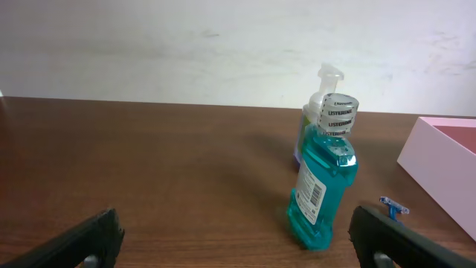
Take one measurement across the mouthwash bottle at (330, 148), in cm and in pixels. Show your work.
Real size ≈ 17.2 cm
Endpoints: (309, 248), (343, 94)
Size in pixels = sqrt((343 - 309)^2 + (248 - 94)^2) = 158 px
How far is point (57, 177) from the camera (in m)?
0.355
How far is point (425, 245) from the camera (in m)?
0.063
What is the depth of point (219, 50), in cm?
55.9
